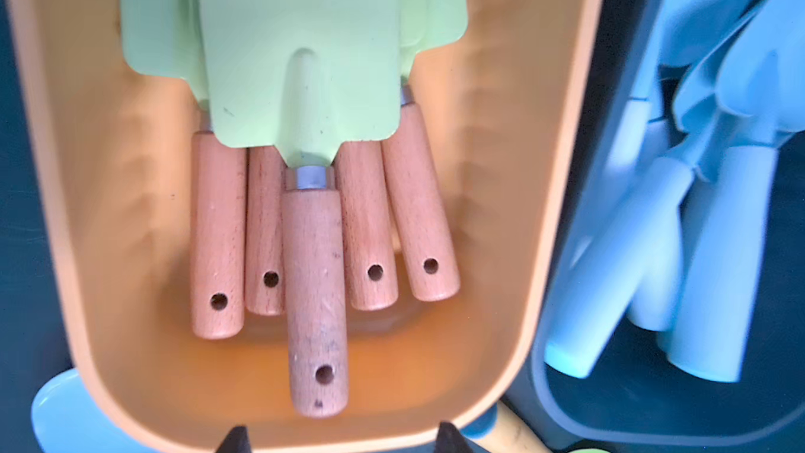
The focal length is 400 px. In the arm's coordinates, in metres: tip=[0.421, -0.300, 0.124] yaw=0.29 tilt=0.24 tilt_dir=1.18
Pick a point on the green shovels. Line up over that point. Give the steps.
Green shovels: at (303, 4)
Spot straight below the gripper: (321, 299)
Gap right in the picture ~ -0.001 m
Gap up in the picture ~ 0.096 m
Picture right, in the arm's axes = (cos(yaw), sin(yaw)) = (cos(0.29), sin(0.29)) = (0.958, 0.286)
Picture up, in the arm's axes = (-sin(yaw), cos(yaw)) = (-0.286, 0.958)
Move = gap right * picture right + gap up * picture up = -0.001 * (0.958, 0.286) + 0.096 * (-0.286, 0.958) = (-0.028, 0.092) m
Goal = tip + move = (0.421, -0.300) + (-0.028, 0.092) = (0.393, -0.208) m
Distance to move = sqrt((-0.028)**2 + 0.092**2) = 0.096 m
Lined up before moving (within 0.02 m)? 0.096 >= 0.02, so no
